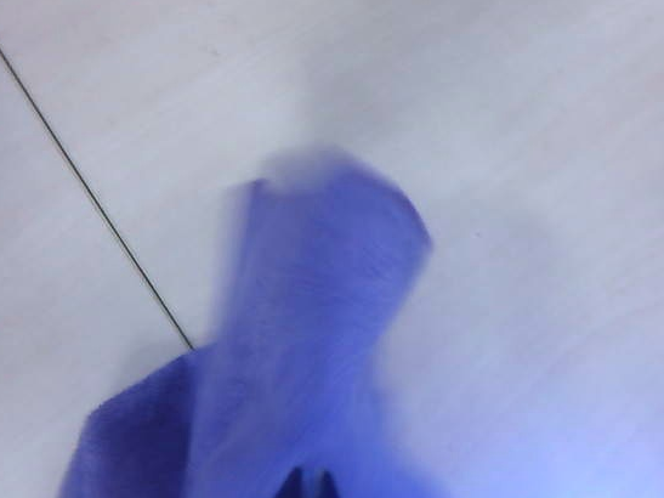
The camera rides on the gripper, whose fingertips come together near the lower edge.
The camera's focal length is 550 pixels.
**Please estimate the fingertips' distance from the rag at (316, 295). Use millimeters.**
187 millimeters.

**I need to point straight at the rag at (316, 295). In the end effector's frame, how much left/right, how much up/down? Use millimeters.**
Left by 17 millimeters, then down by 73 millimeters.

